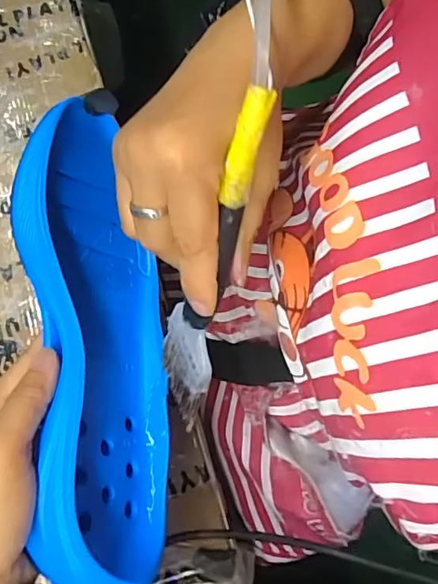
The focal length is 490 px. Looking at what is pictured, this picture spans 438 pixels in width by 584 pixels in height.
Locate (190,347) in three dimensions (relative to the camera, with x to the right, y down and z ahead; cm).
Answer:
(-1.6, 2.7, 26.5)

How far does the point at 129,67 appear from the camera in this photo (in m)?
0.947

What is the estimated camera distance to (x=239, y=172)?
193 millimetres

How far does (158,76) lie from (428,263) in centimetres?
92.2

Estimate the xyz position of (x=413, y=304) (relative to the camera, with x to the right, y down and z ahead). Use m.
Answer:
(0.068, 0.002, 0.183)

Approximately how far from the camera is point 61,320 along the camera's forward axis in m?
0.252

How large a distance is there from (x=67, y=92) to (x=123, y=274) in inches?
8.01

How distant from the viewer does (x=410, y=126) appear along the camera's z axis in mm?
197

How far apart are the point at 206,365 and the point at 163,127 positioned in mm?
126

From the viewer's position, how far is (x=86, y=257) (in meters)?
0.279

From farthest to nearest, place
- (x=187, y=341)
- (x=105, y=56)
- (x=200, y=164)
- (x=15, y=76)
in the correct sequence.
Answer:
(x=105, y=56)
(x=15, y=76)
(x=187, y=341)
(x=200, y=164)

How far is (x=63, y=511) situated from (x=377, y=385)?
14.7cm

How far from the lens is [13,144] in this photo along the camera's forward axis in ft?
1.258

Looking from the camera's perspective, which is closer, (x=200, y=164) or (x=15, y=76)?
(x=200, y=164)

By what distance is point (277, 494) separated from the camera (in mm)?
382

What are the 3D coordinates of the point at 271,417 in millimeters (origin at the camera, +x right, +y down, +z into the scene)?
(35, 84, 366)

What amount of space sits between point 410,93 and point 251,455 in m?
0.283

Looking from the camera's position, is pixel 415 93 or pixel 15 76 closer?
pixel 415 93

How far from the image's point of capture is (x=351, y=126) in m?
0.218

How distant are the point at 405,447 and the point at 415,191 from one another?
0.309ft

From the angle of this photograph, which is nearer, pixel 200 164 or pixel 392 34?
pixel 200 164

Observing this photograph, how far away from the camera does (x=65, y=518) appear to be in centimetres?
23.1

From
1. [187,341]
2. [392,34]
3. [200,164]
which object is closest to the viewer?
[200,164]
